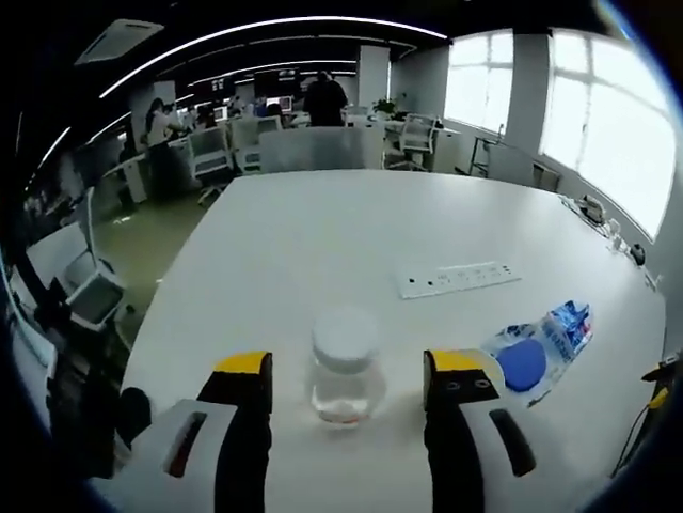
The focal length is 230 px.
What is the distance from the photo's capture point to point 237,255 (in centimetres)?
40.1

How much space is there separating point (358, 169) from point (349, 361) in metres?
0.891

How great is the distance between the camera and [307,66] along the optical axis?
13.108 feet

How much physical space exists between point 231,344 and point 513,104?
347.1cm

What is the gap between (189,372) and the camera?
0.695ft

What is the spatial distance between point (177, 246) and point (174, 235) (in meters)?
0.251

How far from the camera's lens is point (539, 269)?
392 millimetres

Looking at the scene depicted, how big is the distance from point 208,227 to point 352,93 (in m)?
5.746

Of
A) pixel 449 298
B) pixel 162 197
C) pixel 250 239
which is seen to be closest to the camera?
pixel 449 298

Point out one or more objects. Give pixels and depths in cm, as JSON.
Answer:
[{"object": "bottle", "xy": [345, 366], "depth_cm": 9.0}]

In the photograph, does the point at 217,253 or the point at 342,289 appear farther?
the point at 217,253

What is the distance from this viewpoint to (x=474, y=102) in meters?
2.594

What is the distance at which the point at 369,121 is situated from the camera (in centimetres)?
257.4

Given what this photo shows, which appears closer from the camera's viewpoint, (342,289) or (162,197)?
(342,289)

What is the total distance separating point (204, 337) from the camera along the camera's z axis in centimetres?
25.9

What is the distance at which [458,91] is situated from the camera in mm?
2867

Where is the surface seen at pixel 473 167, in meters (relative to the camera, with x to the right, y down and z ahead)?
(1.779, -1.244, 2.697)

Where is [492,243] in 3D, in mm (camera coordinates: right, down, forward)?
(346, -27, 464)
